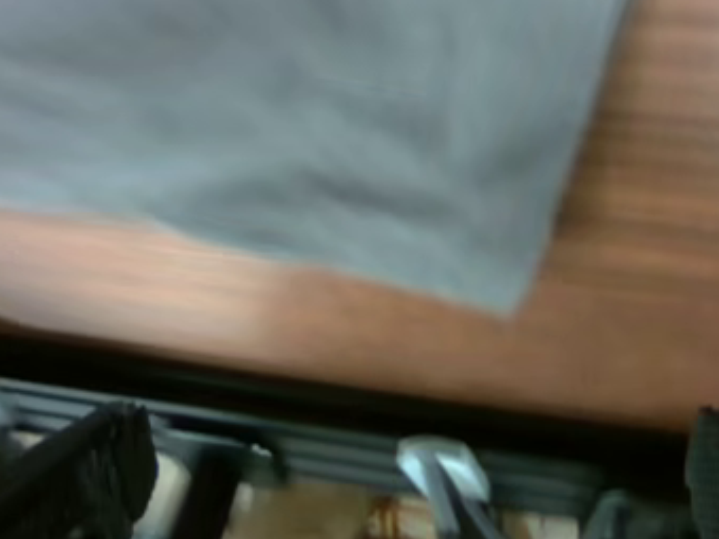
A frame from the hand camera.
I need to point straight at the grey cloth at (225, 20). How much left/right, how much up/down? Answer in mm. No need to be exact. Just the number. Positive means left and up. (+42, +42)
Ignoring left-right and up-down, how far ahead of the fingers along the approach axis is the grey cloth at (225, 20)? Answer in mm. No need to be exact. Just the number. 77
